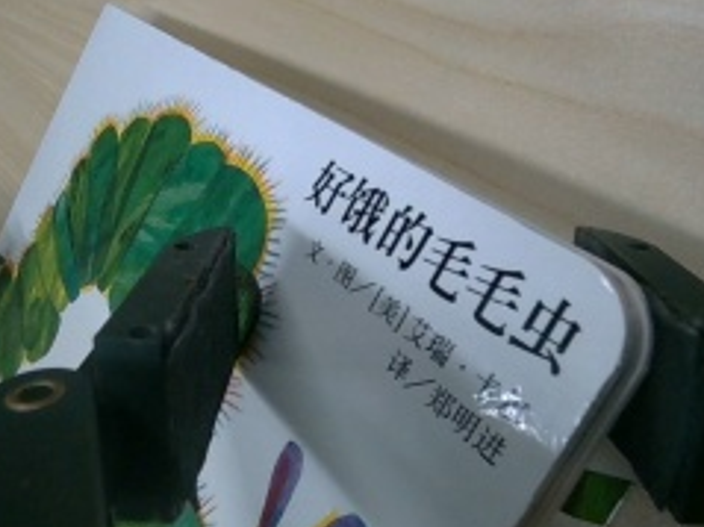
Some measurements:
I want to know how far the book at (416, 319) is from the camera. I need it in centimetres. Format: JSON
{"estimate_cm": 8.4}
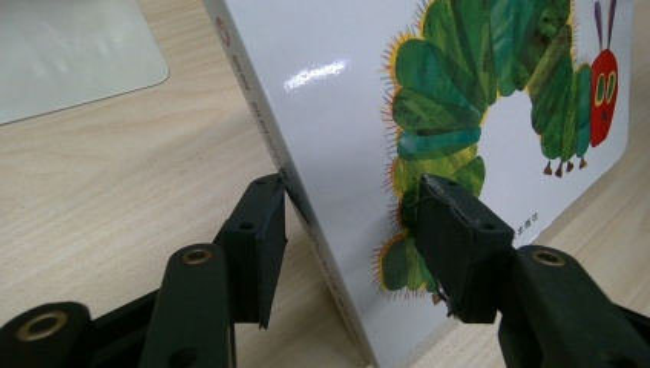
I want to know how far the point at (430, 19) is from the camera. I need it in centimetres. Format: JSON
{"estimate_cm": 9.4}
